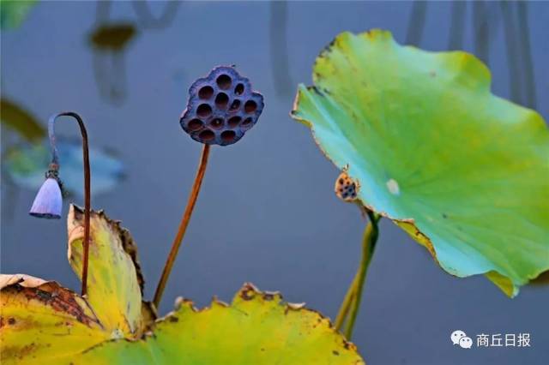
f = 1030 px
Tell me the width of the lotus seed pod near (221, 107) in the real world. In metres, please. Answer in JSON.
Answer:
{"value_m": 0.10}
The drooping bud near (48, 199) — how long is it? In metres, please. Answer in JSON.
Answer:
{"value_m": 0.05}
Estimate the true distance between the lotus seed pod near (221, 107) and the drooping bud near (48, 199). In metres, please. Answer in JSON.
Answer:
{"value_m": 0.24}
